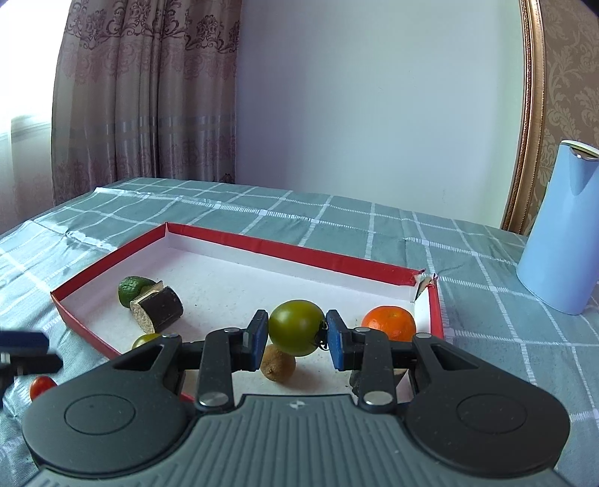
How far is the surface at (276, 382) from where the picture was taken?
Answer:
18.2 centimeters.
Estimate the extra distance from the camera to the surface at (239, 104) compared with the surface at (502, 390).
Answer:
115.8 centimeters.
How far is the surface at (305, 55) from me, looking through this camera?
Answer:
96.1 centimeters.
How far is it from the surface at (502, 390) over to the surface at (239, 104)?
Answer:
140.8 centimeters.
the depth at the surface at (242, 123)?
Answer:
124.0 centimeters.
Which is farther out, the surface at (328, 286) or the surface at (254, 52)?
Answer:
The surface at (254, 52).
